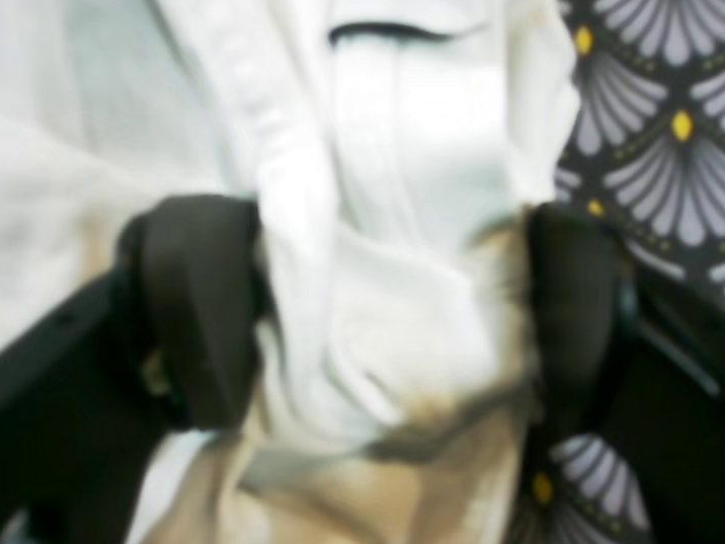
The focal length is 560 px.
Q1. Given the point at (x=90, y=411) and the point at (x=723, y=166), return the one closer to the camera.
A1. The point at (x=90, y=411), I think.

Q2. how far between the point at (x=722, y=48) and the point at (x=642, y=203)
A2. Around 3.8 centimeters.

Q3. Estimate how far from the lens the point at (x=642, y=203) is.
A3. 11.4 centimeters.

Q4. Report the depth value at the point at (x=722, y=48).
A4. Looks like 11.4 centimeters.

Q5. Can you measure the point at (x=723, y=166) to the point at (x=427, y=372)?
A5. Somewhere around 7.8 centimeters.

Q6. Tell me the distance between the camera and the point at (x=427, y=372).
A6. It's 9.1 centimeters away.

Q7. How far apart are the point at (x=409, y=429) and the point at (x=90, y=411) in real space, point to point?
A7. Just about 4.8 centimeters.

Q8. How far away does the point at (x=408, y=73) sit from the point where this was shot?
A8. 8.8 centimeters.

